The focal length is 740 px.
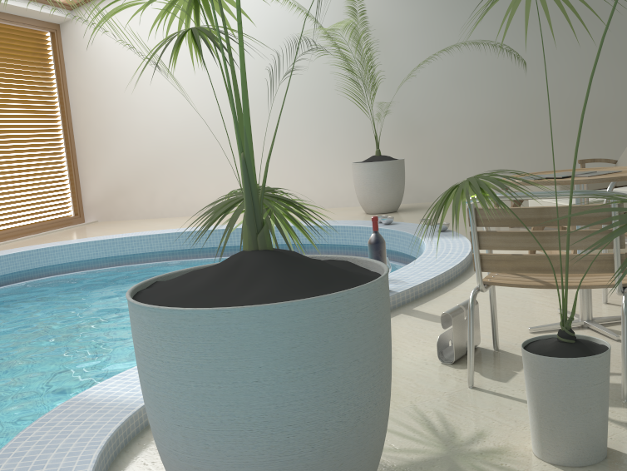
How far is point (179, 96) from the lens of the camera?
35.2ft

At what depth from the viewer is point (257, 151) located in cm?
1055

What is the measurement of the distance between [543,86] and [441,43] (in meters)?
1.41

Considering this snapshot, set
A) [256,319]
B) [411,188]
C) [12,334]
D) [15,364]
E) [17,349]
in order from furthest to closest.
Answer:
[411,188] > [12,334] > [17,349] > [15,364] > [256,319]

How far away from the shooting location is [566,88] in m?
9.34

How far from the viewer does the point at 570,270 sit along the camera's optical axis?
2.67m

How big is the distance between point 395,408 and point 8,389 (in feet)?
8.20

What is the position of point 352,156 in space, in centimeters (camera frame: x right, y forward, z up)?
(54, 1019, 110)

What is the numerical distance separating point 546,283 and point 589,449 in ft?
2.89

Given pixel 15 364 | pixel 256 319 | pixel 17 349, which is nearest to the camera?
pixel 256 319

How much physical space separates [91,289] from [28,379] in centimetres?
285

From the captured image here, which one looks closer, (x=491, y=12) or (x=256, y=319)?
(x=256, y=319)

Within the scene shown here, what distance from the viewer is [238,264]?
1809 millimetres

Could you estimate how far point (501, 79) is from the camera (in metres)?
9.54

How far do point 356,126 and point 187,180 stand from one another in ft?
8.74

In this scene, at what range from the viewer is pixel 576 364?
2030 millimetres

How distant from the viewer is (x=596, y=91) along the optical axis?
9.26m

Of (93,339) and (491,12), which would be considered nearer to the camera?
(93,339)

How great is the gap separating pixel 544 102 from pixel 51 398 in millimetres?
7483

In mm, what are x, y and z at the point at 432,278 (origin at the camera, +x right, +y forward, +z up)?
(729, 4512, -262)

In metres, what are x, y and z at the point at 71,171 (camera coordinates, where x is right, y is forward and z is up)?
(-3.70, 11.25, 0.98)

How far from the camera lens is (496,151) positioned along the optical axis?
968cm

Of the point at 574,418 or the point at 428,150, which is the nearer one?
the point at 574,418
